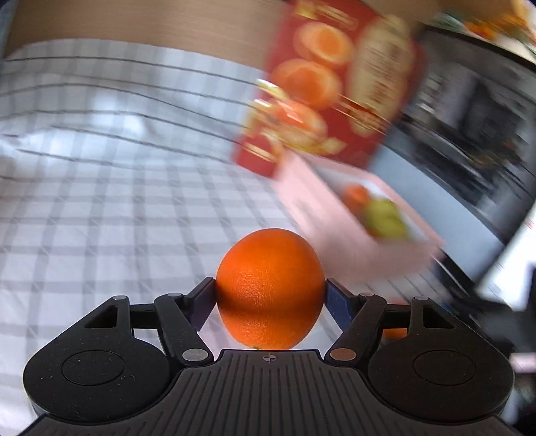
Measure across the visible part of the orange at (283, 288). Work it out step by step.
Actual size ~ 5.7 cm
Edge pixels: (216, 291), (324, 287)
Apparent size = sqrt((324 - 216)**2 + (291 - 287)**2) = 108 px
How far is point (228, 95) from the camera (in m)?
0.39
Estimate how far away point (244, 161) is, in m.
0.41
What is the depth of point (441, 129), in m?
0.38
